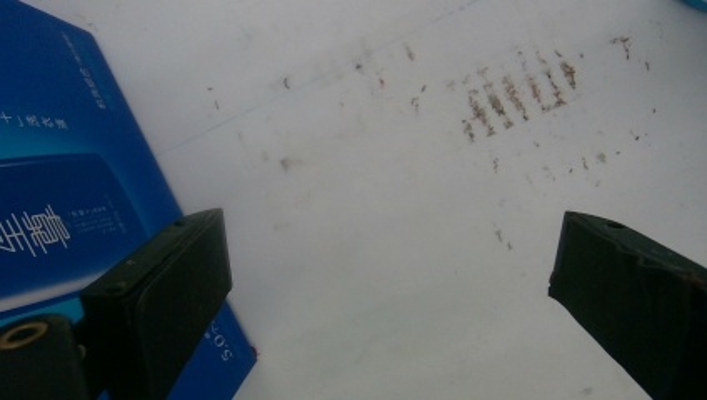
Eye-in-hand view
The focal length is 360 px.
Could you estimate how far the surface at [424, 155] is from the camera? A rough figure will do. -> 23 centimetres
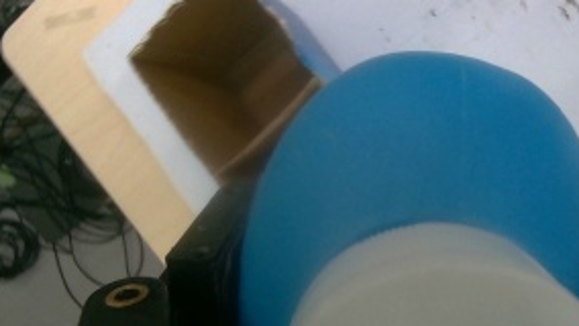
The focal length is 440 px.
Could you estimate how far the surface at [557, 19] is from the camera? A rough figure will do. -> 38 centimetres
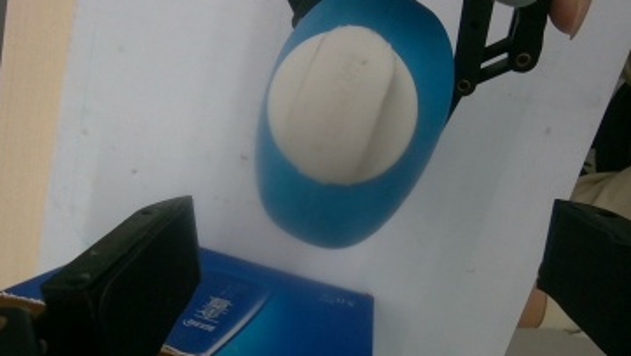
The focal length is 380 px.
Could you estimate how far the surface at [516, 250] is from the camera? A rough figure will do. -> 35 centimetres
